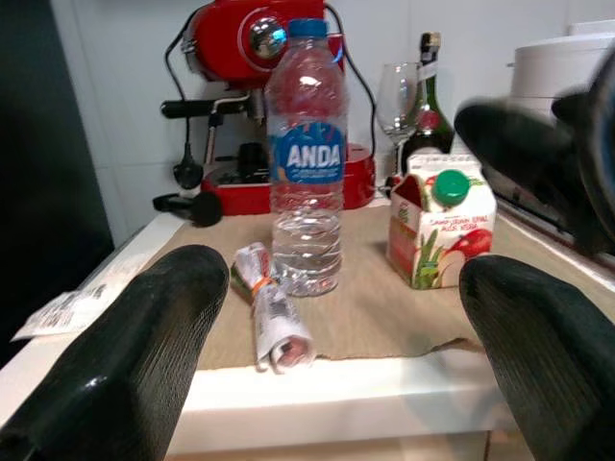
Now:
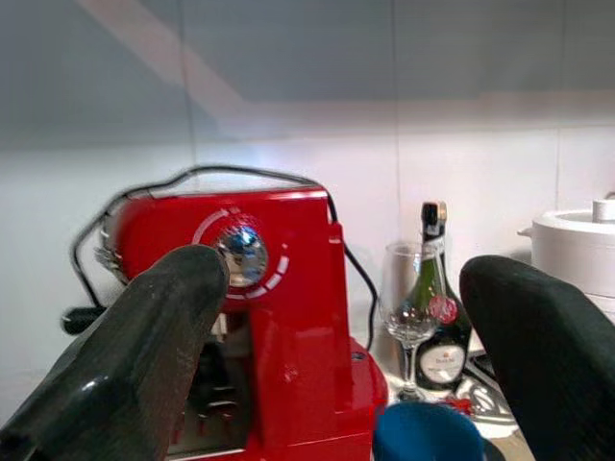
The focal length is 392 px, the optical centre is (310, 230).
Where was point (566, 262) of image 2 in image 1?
[529, 76]
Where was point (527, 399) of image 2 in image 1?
on the gripper
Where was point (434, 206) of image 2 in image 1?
[429, 34]
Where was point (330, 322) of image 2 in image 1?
hidden
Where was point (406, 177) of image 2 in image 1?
[417, 19]
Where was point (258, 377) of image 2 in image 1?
hidden
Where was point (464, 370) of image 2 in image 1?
hidden
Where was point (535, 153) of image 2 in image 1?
out of view
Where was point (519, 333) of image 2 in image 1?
on the gripper
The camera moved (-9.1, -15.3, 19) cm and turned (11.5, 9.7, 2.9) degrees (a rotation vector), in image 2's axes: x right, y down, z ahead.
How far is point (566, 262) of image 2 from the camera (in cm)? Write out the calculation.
Same point in image 1: (529, 76)
Lens distortion: small
Without the rotation = (529, 76) rotated by (-11.5, -9.7, -2.9) degrees = (434, 161)
Shift in x = 434 − 566 = -132 px
Pixels from centre = 434 − 310 = 124 px
Depth = (focal length × move right − pixels from centre × move ahead) ÷ shift = (392 × (-9.1) − 124 × 19) ÷ (-132) = (-3567.2 − 2356) ÷ (-132) = -5923.2 ÷ (-132) = 44.9 cm
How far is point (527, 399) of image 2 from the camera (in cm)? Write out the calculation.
Same point in image 1: it moves with the camera, so can't triangulate
Depth by eye ≈ 7.7 cm
